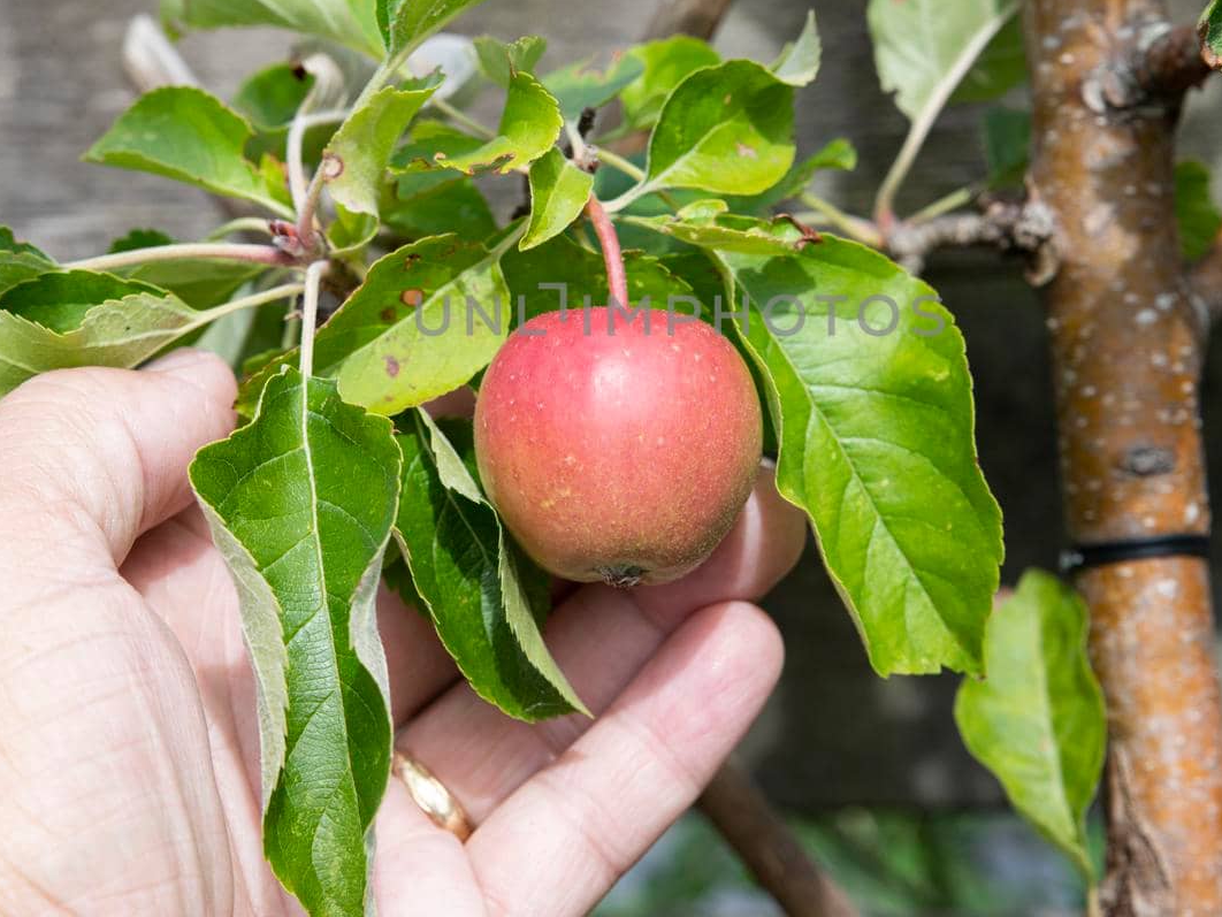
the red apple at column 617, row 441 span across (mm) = 44
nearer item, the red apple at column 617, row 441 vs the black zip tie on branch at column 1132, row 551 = red apple
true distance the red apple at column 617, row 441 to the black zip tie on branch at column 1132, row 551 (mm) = 109
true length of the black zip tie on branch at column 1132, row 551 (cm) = 3
